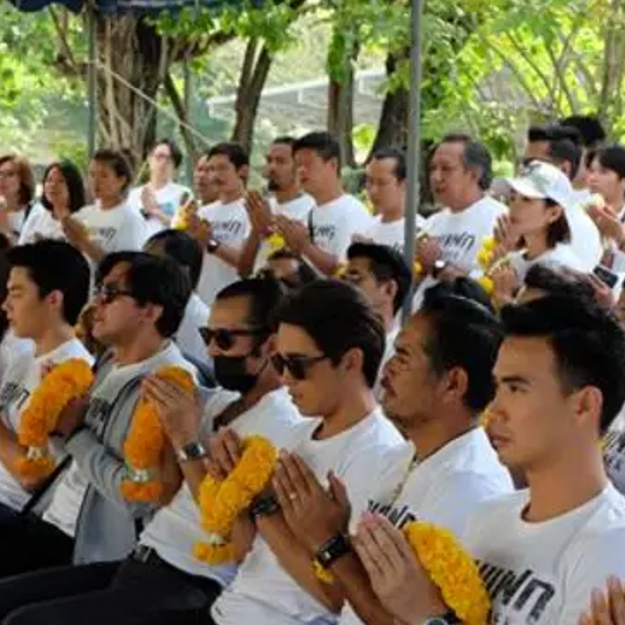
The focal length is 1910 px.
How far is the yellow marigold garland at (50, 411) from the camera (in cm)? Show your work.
Endpoints: (74, 357), (23, 475)
Actual span ≈ 31.1 cm
Apparent span = √((74 - 23)² + (475 - 357)²) = 129 px
Distance from the camera = focal length × actual span / apparent span = 1910 × 31.1 / 129 = 460.5 cm
